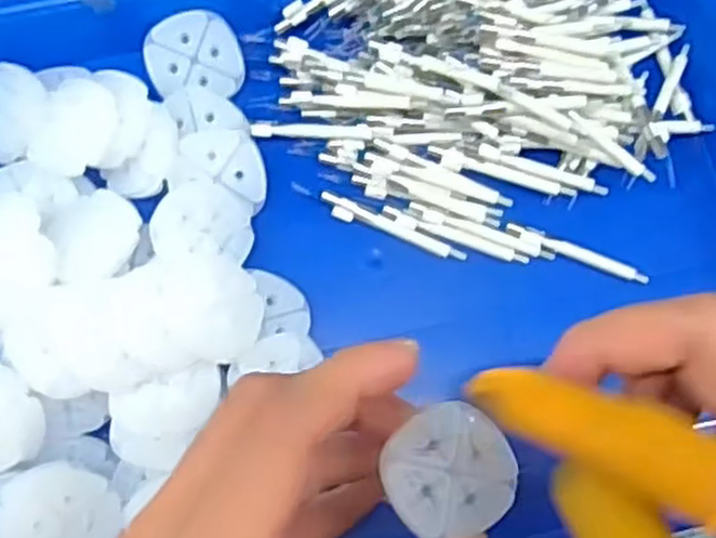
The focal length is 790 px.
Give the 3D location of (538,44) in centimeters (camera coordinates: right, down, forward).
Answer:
(6.9, -8.5, 30.3)

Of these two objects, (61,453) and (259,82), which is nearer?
(61,453)

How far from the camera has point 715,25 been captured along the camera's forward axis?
325mm

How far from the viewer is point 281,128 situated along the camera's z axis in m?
0.318

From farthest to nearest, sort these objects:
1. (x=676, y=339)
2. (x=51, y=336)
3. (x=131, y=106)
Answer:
(x=131, y=106) → (x=51, y=336) → (x=676, y=339)

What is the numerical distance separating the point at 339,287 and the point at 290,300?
0.020 metres

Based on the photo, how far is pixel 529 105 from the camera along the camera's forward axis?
30.0 cm

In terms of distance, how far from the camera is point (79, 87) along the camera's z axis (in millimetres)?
295

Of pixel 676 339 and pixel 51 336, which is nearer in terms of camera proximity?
pixel 676 339

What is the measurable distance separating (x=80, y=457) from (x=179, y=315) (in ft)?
0.213

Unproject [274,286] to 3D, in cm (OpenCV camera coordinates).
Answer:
(-3.1, 0.7, 29.7)

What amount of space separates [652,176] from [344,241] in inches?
4.85

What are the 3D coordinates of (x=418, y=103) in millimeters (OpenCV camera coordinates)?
(23, -63, 305)

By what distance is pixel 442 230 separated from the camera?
31.1 cm

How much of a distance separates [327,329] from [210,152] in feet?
0.259

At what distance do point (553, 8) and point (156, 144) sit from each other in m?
0.163

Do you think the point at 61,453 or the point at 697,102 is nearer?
the point at 61,453

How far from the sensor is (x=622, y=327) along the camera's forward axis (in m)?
0.196

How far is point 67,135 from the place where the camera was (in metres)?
0.291

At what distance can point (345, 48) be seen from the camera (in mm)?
323

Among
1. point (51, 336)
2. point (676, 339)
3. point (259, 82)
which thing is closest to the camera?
point (676, 339)

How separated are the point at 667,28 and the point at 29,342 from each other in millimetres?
276

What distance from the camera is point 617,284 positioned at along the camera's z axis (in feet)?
1.025
